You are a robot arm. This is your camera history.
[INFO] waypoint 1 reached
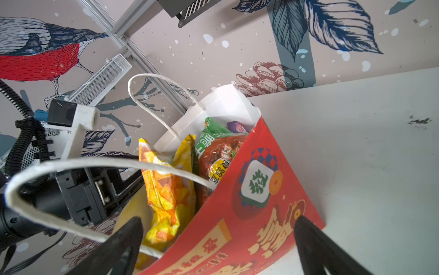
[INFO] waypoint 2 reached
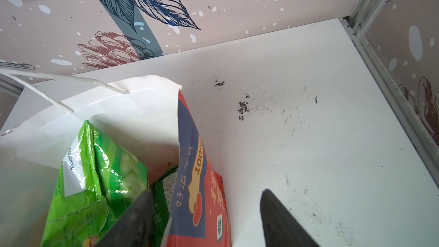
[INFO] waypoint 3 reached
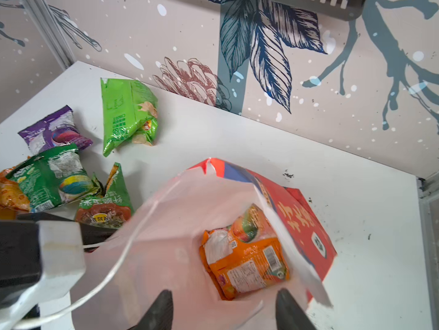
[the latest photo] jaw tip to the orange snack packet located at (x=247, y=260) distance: 0.275 m
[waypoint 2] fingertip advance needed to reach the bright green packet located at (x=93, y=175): 0.076 m
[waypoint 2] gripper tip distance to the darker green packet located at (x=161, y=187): 0.226 m
